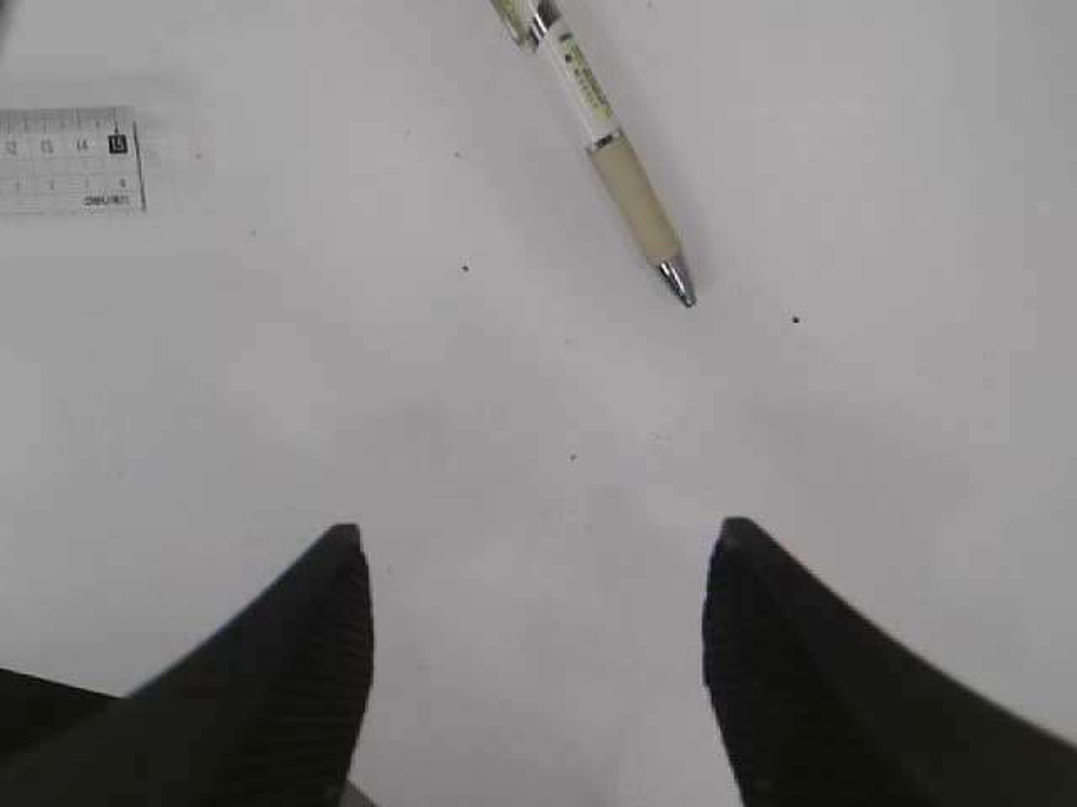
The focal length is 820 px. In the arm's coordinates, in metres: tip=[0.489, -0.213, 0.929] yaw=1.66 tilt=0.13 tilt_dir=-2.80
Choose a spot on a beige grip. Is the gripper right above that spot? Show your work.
Beige grip: at (623, 172)
Spot straight below the gripper: (540, 325)
Offset right in the picture ≈ 0.023 m
Offset up in the picture ≈ 0.046 m
Picture right, in the arm's axes = (cos(yaw), sin(yaw)) = (cos(1.66), sin(1.66)) = (-0.089, 0.996)
Picture up, in the arm's axes = (-sin(yaw), cos(yaw)) = (-0.996, -0.089)
Move = offset right * picture right + offset up * picture up = 0.023 * (-0.089, 0.996) + 0.046 * (-0.996, -0.089) = (-0.048, 0.019) m
Goal = tip + move = (0.489, -0.213) + (-0.048, 0.019) = (0.441, -0.194) m
Length of the move = sqrt((-0.048)^2 + 0.019^2) = 0.052 m
Lined up (within 0.02 m)? 0.052 >= 0.02, so no
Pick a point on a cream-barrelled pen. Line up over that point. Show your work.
Cream-barrelled pen: at (535, 24)
Spot straight below the gripper: (540, 325)
Offset right in the picture ≈ -0.001 m
Offset up in the picture ≈ 0.084 m
Picture right, in the arm's axes = (cos(yaw), sin(yaw)) = (cos(1.66), sin(1.66)) = (-0.089, 0.996)
Picture up, in the arm's axes = (-sin(yaw), cos(yaw)) = (-0.996, -0.089)
Move = offset right * picture right + offset up * picture up = -0.001 * (-0.089, 0.996) + 0.084 * (-0.996, -0.089) = (-0.084, -0.008) m
Goal = tip + move = (0.489, -0.213) + (-0.084, -0.008) = (0.405, -0.221) m
Length of the move = sqrt((-0.084)^2 + (-0.008)^2) = 0.084 m
Already lined up (within 0.02 m)? 0.084 >= 0.02, so no
